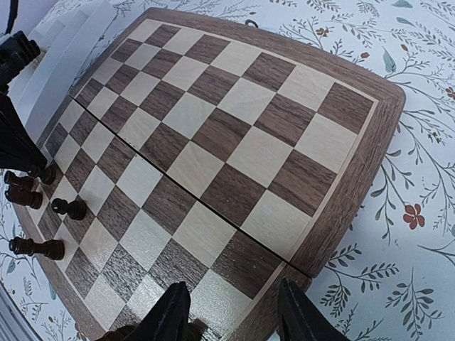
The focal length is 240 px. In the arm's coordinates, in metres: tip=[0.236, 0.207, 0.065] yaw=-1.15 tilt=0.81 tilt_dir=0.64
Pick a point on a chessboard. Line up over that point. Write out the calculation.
Chessboard: at (220, 145)
Going straight down, the gripper lands at: (245, 283)
Gap right in the image ≈ -0.013 m
Gap up in the image ≈ 0.085 m
Image right, in the arm's axes = (cos(yaw), sin(yaw)) = (cos(-1.15), sin(-1.15)) = (0.408, -0.913)
Image up, in the arm's axes = (-sin(yaw), cos(yaw)) = (0.913, 0.408)
Move = gap right * image right + gap up * image up = -0.013 * (0.408, -0.913) + 0.085 * (0.913, 0.408) = (0.072, 0.047) m
New position = tip + move = (0.236, 0.207) + (0.072, 0.047) = (0.308, 0.254) m
Distance to move = sqrt(0.072^2 + 0.047^2) = 0.086 m
Lined up already (within 0.02 m)? 0.086 >= 0.02, so no
